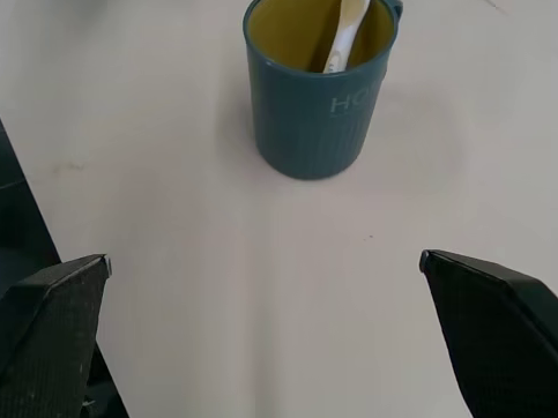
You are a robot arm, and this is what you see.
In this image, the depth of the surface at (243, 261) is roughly 11.0 inches.
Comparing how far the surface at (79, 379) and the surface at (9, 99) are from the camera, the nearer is the surface at (79, 379).
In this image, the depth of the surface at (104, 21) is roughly 15.2 inches.
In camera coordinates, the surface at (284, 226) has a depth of 11.5 inches.
